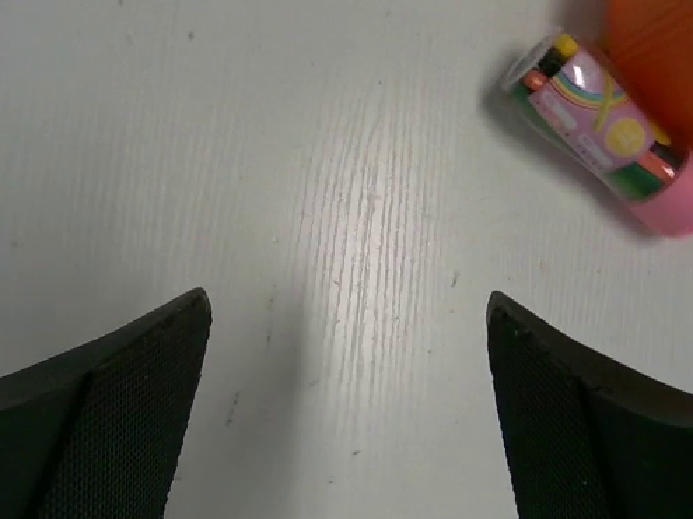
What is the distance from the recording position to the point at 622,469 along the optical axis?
0.07 metres

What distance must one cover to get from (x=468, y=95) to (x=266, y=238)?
130 mm

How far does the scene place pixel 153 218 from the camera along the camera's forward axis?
9.95 inches

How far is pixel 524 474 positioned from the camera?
0.11 m

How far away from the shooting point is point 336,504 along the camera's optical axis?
0.863 ft

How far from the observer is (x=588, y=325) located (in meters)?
0.29

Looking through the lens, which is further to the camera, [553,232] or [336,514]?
[553,232]

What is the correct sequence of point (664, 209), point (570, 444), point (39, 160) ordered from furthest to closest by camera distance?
1. point (664, 209)
2. point (39, 160)
3. point (570, 444)

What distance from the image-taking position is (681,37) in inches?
9.35

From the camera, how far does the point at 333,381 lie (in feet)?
0.87

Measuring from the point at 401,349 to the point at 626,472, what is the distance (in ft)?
0.68

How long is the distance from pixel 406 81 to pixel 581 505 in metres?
0.24

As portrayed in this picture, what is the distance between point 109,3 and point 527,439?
25.7 centimetres

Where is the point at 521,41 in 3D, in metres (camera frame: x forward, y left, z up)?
(0.294, -0.097, 0.121)

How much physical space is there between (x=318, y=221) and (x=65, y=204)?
11.3 centimetres

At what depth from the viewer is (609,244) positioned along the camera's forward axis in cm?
29.9

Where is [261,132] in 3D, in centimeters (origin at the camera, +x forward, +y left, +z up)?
(26.4, 4.1, 6.1)

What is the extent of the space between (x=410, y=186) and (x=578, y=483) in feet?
0.68

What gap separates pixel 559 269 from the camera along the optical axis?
0.958 ft

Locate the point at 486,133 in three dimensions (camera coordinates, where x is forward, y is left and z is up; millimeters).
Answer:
(287, -75, 67)

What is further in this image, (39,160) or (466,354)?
(466,354)

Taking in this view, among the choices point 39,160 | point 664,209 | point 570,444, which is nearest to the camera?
point 570,444

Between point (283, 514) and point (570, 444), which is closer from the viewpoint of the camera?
point (570, 444)
